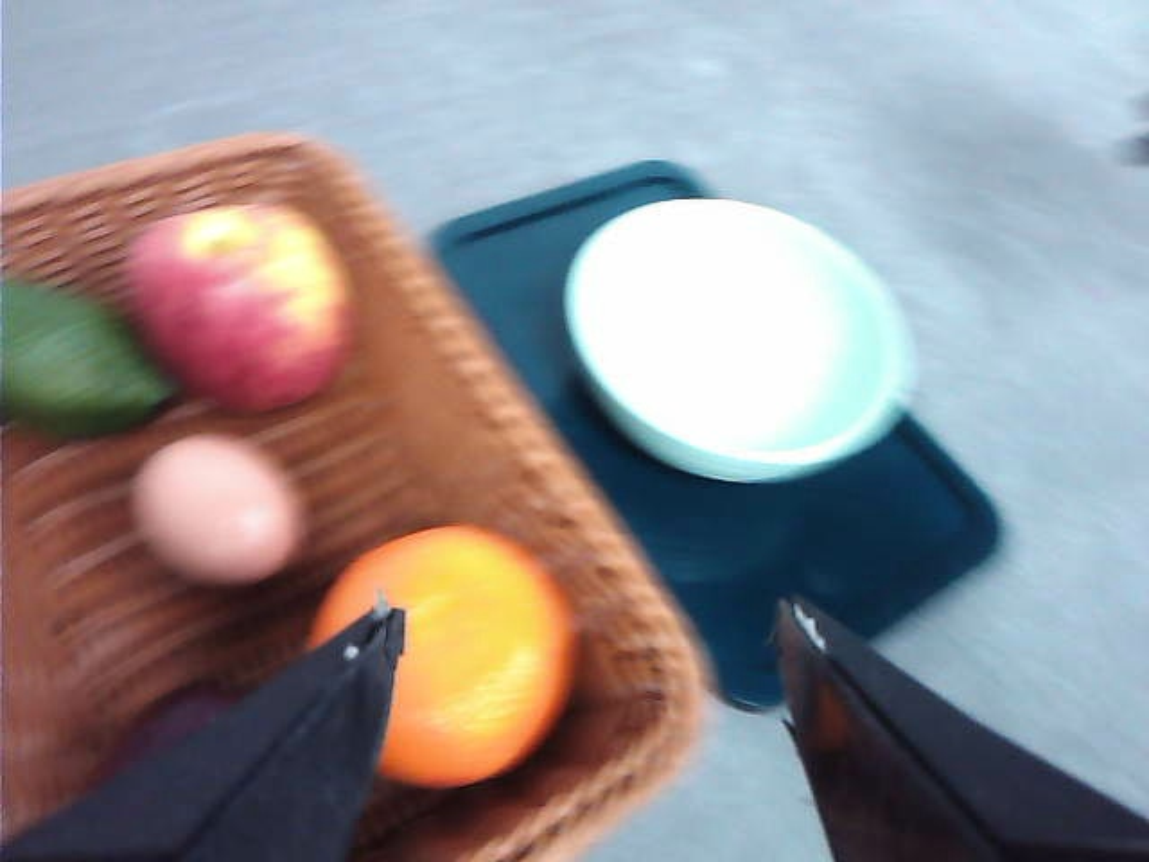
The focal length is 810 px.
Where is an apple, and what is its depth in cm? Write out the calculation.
Location: (241, 297)
Opposite edges: (231, 207), (248, 409)
Span in pixels = √((248 − 231)² + (409 − 207)²) = 203 px
Physical span ≈ 7.5 cm
Distance = focal length × physical span ÷ span in pixels = 810 × 7.5 ÷ 203 = 29.9 cm
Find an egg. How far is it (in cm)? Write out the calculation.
Location: (218, 510)
Opposite edges: (217, 435), (217, 582)
Span in pixels = 582 − 435 = 147 px
Physical span ≈ 5.1 cm
Distance = focal length × physical span ÷ span in pixels = 810 × 5.1 ÷ 147 = 28.1 cm
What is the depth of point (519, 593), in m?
0.250
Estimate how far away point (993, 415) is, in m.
0.417
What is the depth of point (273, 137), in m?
0.342
